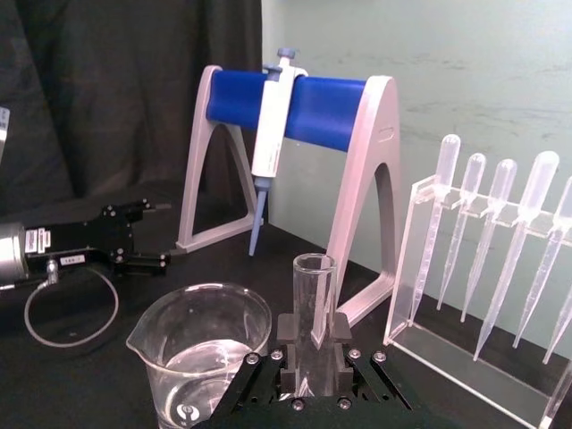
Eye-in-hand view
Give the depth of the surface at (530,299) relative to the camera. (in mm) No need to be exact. 288
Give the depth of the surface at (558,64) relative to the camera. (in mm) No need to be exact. 527
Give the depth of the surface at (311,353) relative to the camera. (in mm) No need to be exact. 145
